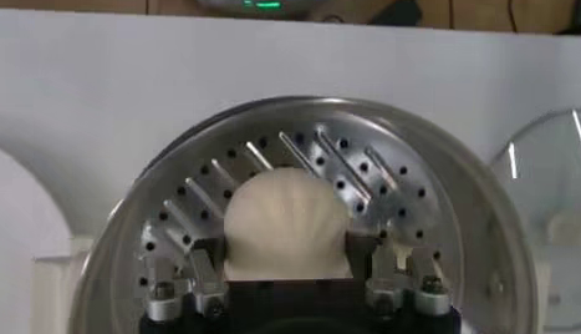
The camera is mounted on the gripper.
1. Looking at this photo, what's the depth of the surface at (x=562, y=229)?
Looks like 489 mm.
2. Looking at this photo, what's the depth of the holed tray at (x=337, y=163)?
Looks like 319 mm.
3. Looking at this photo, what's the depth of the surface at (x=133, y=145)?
Looks like 434 mm.
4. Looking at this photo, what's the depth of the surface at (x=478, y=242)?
Looks like 329 mm.
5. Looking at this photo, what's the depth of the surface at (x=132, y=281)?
Looks like 304 mm.
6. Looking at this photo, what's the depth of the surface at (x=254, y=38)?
Looks like 440 mm.
